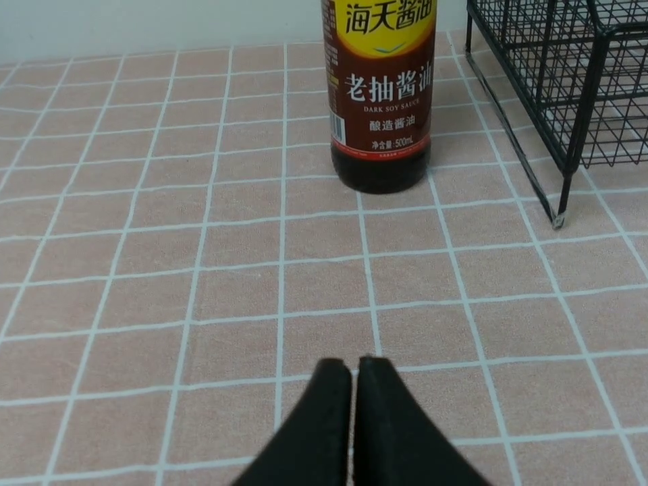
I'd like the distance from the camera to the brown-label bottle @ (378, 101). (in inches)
13.9 in
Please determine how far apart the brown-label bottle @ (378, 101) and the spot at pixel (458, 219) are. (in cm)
9.0 cm
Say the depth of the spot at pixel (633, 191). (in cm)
39.0 cm
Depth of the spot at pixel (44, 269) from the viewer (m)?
0.367 m
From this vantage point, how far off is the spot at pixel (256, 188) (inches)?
16.4 in
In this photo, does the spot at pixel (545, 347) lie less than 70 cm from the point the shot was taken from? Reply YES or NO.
YES
